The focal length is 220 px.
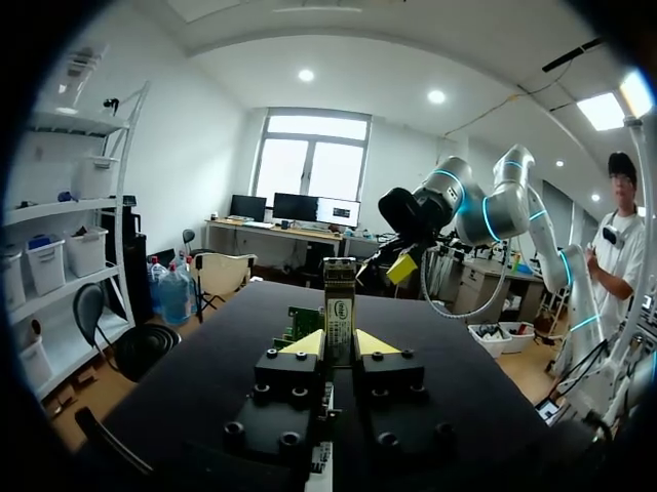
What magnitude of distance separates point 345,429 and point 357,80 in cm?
276.3

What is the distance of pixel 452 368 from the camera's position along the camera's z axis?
1.176ft

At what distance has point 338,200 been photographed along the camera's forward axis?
111.06 inches

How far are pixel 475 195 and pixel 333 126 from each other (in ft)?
10.171

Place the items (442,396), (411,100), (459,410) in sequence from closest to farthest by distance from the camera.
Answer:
(459,410) < (442,396) < (411,100)

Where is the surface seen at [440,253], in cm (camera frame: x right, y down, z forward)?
(127.6, 3.7, 248.4)

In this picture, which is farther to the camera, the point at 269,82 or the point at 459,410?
the point at 269,82

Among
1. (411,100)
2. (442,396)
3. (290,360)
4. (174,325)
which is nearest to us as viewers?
(290,360)

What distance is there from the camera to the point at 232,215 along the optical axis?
2.944 metres

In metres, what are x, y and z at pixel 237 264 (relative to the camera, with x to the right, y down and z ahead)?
(-0.683, 0.097, 1.350)

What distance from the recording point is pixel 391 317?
58.8cm

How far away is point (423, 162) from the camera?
9.356 ft

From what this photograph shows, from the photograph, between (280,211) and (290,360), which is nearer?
(290,360)

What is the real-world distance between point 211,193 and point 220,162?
0.457 metres

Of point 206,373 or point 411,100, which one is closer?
point 206,373

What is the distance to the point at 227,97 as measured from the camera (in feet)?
7.003

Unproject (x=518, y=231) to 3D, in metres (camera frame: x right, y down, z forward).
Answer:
(0.356, -0.039, 0.315)

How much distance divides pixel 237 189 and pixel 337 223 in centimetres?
170.2

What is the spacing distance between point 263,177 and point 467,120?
3137 millimetres

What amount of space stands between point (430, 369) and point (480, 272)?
1698mm

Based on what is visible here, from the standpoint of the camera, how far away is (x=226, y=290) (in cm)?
138.0

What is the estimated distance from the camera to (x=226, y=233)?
2.906 meters

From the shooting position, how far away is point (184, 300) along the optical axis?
1.387 metres
